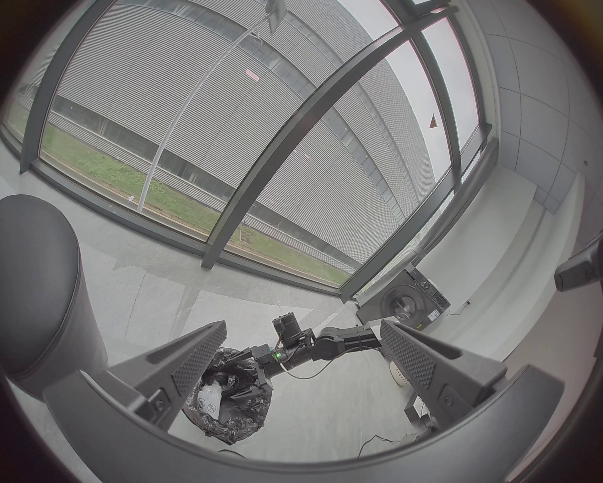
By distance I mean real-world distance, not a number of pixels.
Find the distance between point (x=313, y=270) and point (x=177, y=254). Roughly is fine. 44 in
How far is point (x=320, y=373) from me, looking through this camera? Roughly is fine. 31 in
Tell me the distance from the camera to point (x=246, y=301). Roughly is fine. 36 in
In terms of depth, which comes first from the camera: point (x=313, y=270) or point (x=177, y=254)? point (x=177, y=254)
Please estimate how far point (x=320, y=373) lies from point (x=355, y=291). Roughly is fine. 41 in
Please report the distance between the lens and point (x=321, y=285). Roughly is fine. 64 in
Would point (x=286, y=310) be more than 27 in from the camera in this shot? Write 1 for yes and 0 for no. 1
